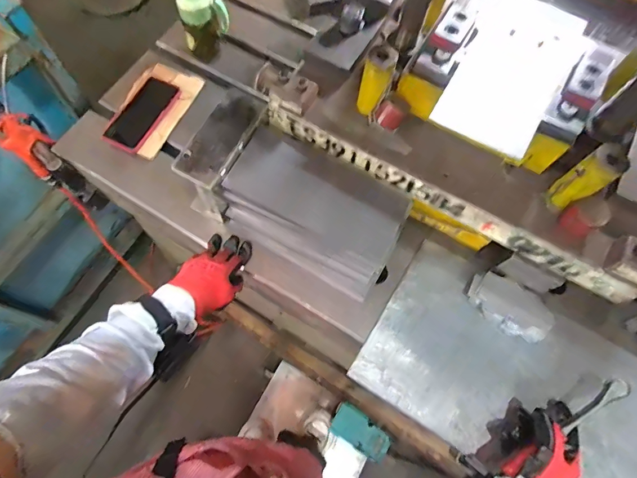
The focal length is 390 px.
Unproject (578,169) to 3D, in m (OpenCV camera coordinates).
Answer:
(0.320, -0.085, 0.513)

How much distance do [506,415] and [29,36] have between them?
1.14 meters

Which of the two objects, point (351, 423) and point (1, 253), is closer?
point (1, 253)

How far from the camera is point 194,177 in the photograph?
1.855 feet

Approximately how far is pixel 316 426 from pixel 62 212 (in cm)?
102.1

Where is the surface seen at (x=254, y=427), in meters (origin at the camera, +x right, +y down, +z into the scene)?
(-0.221, 0.641, 1.327)

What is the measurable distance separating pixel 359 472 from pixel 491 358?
0.89 metres

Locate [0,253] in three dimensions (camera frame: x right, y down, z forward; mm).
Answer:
(-881, 41, 1030)

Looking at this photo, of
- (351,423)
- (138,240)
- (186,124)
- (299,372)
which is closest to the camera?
(186,124)

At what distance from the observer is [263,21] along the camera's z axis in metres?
0.77

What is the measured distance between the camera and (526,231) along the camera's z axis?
21.90 inches

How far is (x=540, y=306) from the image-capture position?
62.7 centimetres

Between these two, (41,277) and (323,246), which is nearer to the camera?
(323,246)

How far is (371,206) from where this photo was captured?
589mm

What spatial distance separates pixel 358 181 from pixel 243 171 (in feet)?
0.56

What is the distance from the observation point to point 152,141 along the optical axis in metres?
0.72

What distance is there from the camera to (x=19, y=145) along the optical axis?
2.204 ft

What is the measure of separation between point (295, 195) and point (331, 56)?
225 millimetres

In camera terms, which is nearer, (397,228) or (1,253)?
(397,228)

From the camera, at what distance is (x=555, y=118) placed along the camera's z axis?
52.0cm

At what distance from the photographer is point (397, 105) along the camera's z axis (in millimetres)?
574

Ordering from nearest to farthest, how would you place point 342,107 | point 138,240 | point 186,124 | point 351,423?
1. point 342,107
2. point 186,124
3. point 351,423
4. point 138,240
